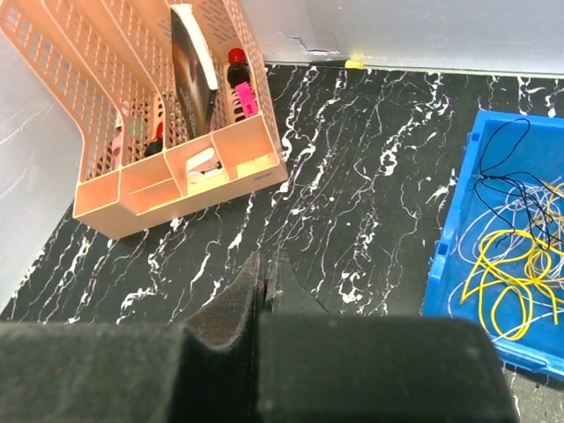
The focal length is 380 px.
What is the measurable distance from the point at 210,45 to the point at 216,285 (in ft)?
1.494

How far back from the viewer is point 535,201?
1.423 ft

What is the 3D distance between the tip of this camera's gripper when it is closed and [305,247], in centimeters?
38.9

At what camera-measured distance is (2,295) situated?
0.689 meters

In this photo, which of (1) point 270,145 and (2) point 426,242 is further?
(1) point 270,145

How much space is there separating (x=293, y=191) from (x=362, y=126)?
0.151 m

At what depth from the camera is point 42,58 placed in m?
0.630

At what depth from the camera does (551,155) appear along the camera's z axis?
40.7 cm

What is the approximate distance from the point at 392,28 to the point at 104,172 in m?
0.552

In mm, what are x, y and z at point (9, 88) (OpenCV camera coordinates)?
(-459, -207, 648)

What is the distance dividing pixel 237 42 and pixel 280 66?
0.304 feet

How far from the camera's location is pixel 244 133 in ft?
1.905

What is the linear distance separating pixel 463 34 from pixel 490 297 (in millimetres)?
384

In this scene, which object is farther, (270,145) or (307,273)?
(270,145)

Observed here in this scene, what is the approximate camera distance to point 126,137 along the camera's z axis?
655 millimetres

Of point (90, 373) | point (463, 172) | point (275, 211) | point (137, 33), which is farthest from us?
point (137, 33)

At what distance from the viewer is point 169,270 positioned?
23.34 inches

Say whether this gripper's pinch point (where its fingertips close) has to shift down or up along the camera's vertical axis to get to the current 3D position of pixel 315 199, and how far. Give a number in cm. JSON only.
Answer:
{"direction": "up", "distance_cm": 3.7}

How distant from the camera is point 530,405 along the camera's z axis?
371 mm

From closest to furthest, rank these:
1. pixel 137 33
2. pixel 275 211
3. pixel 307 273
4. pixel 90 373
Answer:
pixel 90 373 < pixel 307 273 < pixel 275 211 < pixel 137 33

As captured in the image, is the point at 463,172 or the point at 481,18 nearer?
the point at 463,172

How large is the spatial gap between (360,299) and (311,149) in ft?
0.834

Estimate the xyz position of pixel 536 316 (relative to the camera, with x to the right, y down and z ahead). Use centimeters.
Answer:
(27.0, 11.2, 39.5)

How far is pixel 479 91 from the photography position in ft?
1.835

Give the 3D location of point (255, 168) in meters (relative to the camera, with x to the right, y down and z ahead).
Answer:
(-0.044, -0.070, 0.626)

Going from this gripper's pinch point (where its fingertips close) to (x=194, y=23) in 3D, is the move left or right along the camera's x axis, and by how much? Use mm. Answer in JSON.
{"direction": "left", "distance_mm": 112}

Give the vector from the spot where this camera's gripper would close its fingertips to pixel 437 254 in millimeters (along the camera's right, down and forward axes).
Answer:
(153, 22, 211)
